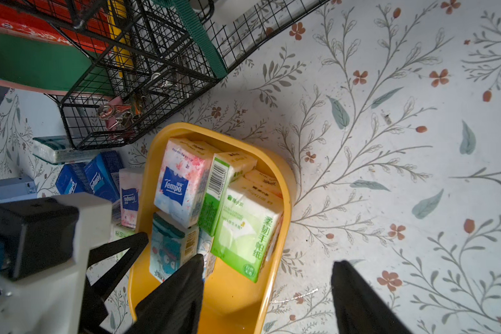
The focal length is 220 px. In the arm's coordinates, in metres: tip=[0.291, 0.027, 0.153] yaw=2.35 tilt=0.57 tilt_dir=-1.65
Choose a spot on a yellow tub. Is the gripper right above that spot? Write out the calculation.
Yellow tub: at (235, 304)
Going straight down, the gripper lands at: (325, 192)
Offset right in the image ≈ -0.111 m
Offset up in the image ≈ -0.146 m
Image right, in the arm's axes = (cos(yaw), sin(yaw)) = (cos(2.35), sin(2.35)) = (-0.703, 0.711)
Image up, in the arm's axes = (-sin(yaw), cos(yaw)) = (-0.711, -0.703)
Move = offset right × image right + offset up × image up = -0.111 × (-0.703, 0.711) + (-0.146) × (-0.711, -0.703) = (0.182, 0.024) m
Target = tip + move = (0.291, 0.027) + (0.182, 0.024) = (0.473, 0.051) m
Distance to move = √(0.182² + 0.024²) = 0.184 m
Lined up (within 0.02 m)? 0.184 ≥ 0.02, so no
